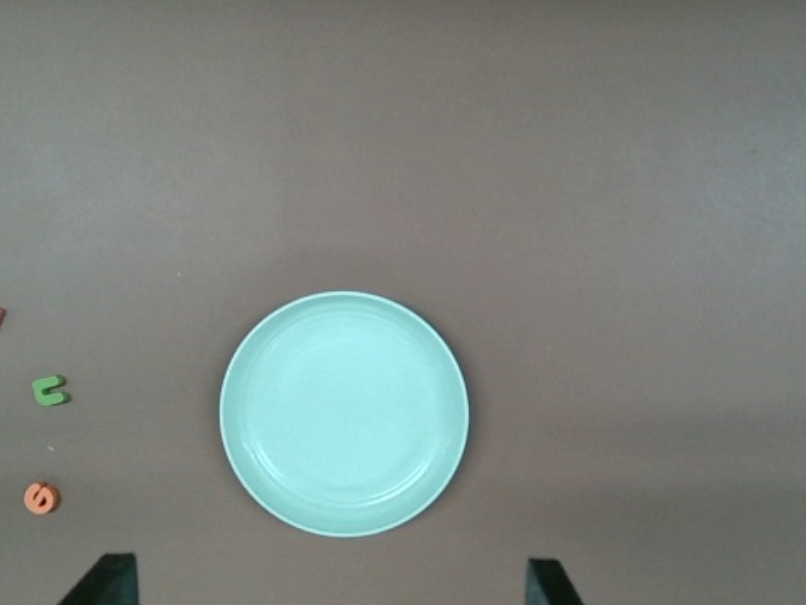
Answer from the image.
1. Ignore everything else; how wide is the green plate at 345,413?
approximately 20 centimetres
